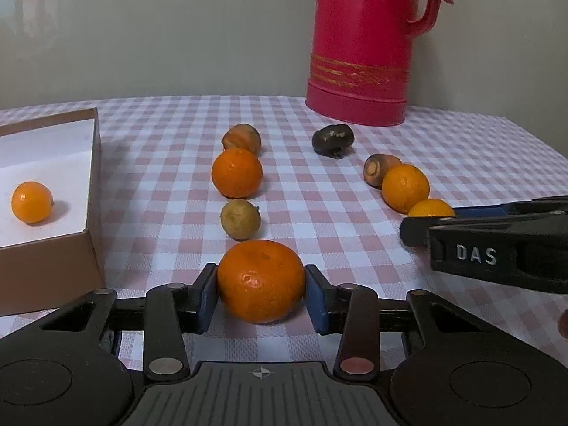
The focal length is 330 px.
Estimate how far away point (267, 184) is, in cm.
26.7
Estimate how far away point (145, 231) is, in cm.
20.6
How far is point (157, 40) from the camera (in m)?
0.47
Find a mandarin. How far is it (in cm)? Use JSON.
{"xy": [405, 186], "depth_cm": 22.4}
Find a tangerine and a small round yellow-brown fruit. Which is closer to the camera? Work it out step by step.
Tangerine: pixel (260, 276), depth ~ 12.9 cm
Small round yellow-brown fruit: pixel (241, 219), depth ~ 19.2 cm
Compare the depths: 12.9 < 19.2
Closer: tangerine
